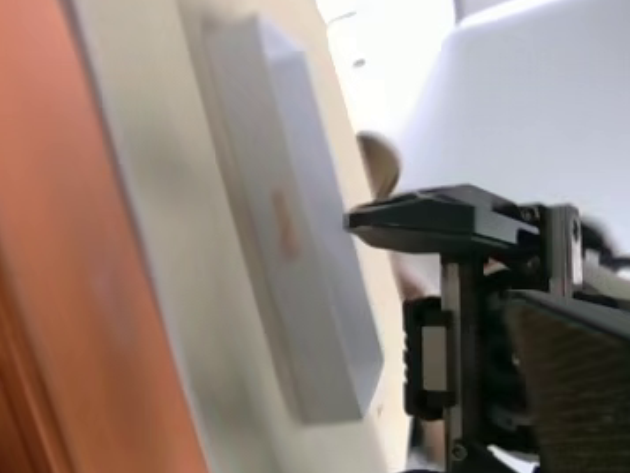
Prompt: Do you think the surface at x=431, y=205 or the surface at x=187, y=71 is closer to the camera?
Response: surface at x=431, y=205

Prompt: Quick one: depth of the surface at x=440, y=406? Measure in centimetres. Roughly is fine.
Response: 22

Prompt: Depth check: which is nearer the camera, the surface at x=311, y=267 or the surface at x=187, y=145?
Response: surface at x=187, y=145

